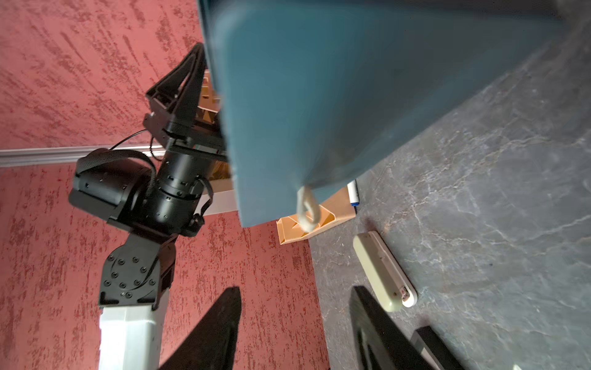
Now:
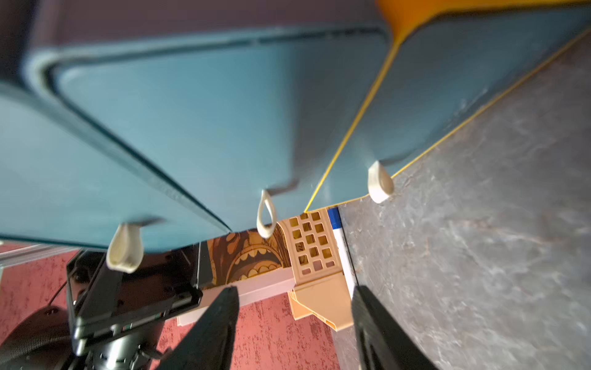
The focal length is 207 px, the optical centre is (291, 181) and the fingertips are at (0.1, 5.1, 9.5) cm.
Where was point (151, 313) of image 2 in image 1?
[211, 145]
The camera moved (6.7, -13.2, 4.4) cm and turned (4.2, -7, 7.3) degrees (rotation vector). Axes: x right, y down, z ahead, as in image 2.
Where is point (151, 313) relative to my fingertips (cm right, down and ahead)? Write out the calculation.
In image 1: (211, 145)
Lens distortion: small
Without the rotation = (211, 145) rotated by (-4.2, 7, -7.3) degrees = (237, 170)
Shift in y = 170 - 313 = -143 px
Pixels from centre = 170 - 181 = -11 px
Depth = (focal length * move down - pixels from centre * move ahead) / shift = (207 * (-13.2) - (-11) * 4.4) / (-143) = (-2732.4 - (-48.4)) / (-143) = -2684 / (-143) = 18.8 cm
Right of the camera ~ -12.7 cm
Down from the camera ~ 11.2 cm
From the fingertips = (right, down, depth) - fingertips = (-12.7, 11.2, 18.8) - (0.1, 5.1, 9.5) = (-12.8, 6.1, 9.3) cm
Between the fingers? no
